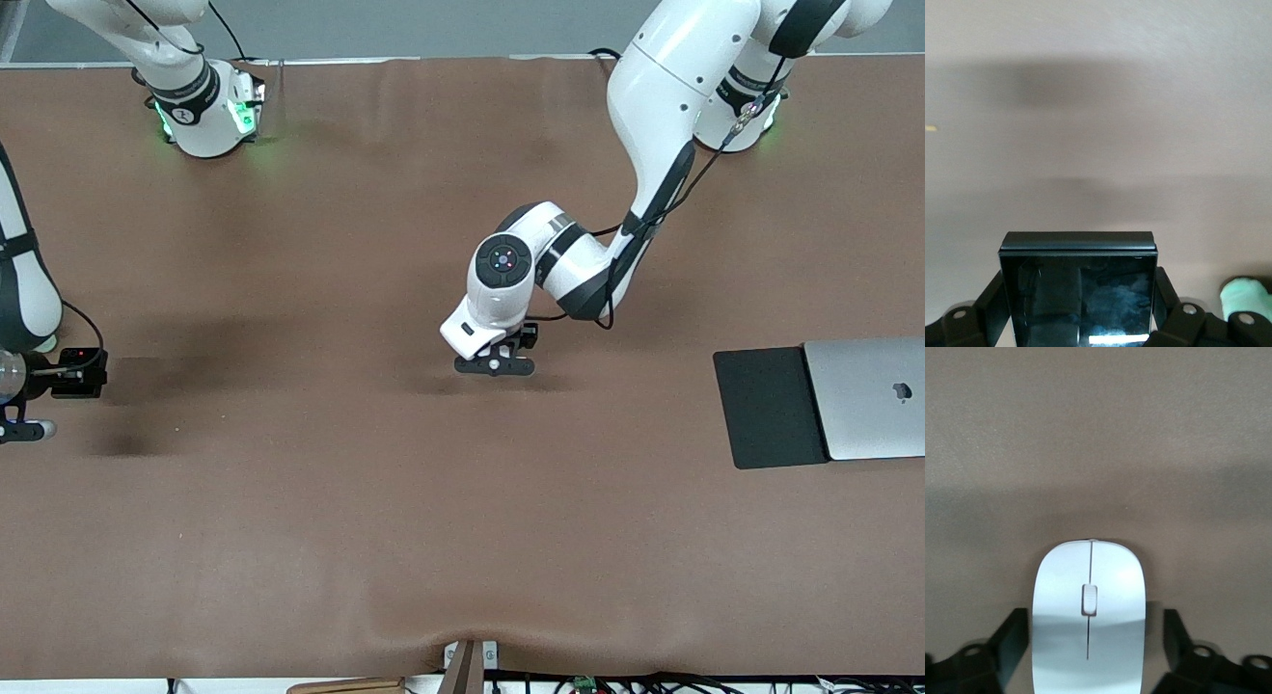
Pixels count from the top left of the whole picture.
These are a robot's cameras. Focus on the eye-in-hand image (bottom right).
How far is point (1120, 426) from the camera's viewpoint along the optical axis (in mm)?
139

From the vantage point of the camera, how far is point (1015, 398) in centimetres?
13.9

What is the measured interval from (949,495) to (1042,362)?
0.081m

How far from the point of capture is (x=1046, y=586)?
137mm

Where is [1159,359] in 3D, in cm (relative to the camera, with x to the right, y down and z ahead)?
(2.9, -7.7, 13.3)

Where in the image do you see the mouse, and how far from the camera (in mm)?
(1089,619), 132 mm

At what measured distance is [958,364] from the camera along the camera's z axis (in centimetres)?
13.7

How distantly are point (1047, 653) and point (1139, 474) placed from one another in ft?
0.325

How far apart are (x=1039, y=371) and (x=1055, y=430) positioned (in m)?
0.028

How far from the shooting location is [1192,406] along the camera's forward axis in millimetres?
135

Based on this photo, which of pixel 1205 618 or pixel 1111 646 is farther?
pixel 1205 618

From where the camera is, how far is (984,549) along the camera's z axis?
0.153m

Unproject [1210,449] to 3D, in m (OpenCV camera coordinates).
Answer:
(0.056, -0.036, 0.139)

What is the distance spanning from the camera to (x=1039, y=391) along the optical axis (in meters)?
0.138

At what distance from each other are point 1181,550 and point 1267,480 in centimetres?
5.7

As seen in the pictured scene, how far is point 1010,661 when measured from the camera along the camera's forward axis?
0.131m
